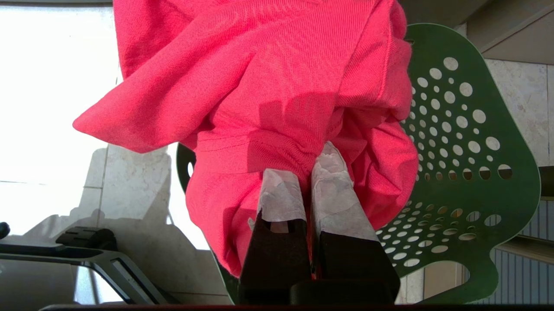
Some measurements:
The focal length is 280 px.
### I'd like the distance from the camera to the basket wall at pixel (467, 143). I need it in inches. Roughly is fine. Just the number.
16

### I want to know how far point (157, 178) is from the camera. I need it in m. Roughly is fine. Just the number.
0.59

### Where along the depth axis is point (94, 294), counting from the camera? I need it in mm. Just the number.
342

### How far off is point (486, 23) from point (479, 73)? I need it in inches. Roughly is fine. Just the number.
14

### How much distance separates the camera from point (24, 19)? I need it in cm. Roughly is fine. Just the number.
61

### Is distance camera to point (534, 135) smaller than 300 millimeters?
No.

